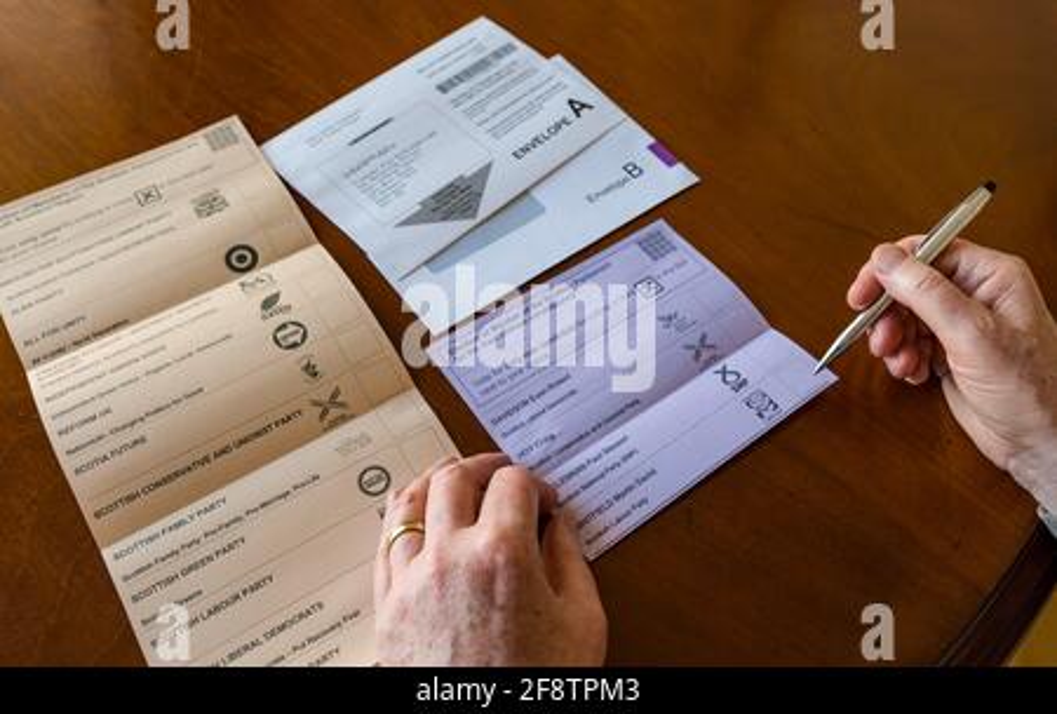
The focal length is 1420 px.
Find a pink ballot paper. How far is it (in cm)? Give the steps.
Position in the image: (628, 379)
Edges: (463, 398), (830, 374)
Apparent span = sqrt((830 - 463)^2 + (398 - 374)^2) = 368 px
True span ≈ 17.6 cm
Distance = focal length * true span / apparent span = 1420 * 17.6 / 368 = 67.9 cm
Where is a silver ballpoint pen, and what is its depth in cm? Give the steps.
Position in the image: (924, 257)
Edges: (816, 372), (992, 182)
Apparent span = sqrt((992 - 816)^2 + (372 - 182)^2) = 259 px
True span ≈ 12.5 cm
Distance = focal length * true span / apparent span = 1420 * 12.5 / 259 = 68.5 cm
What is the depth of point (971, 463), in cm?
65.7
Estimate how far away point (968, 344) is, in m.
0.65
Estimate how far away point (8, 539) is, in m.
0.63
